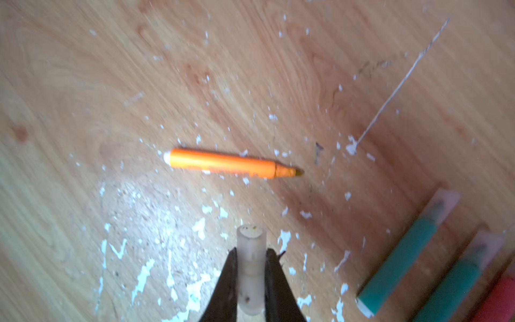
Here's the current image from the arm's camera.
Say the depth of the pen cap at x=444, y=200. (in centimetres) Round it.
17 centimetres
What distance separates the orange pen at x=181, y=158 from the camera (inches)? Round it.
6 inches
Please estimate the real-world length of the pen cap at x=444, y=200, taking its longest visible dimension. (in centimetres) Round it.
4 centimetres
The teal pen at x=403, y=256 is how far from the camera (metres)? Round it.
0.16 metres
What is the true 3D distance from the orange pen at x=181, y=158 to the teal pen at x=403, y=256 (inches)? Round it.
8 inches
